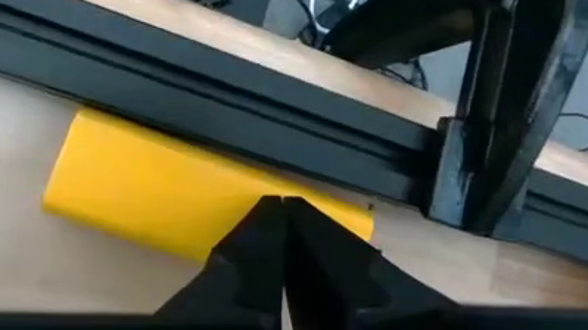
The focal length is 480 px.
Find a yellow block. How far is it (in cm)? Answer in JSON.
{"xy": [137, 184], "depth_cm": 10.4}
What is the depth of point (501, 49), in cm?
10.8
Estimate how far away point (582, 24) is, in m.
0.096
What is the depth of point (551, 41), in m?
0.097
